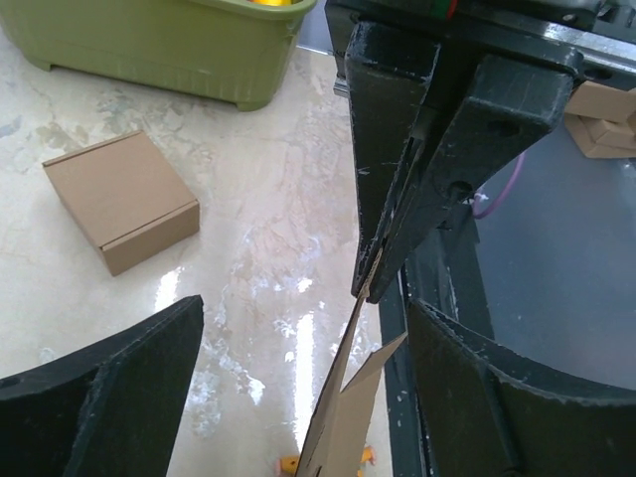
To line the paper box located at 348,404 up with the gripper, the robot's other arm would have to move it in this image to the left.
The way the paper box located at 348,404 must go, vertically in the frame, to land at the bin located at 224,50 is up.
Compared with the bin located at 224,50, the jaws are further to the right in the image.
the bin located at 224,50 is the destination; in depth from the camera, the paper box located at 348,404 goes farther
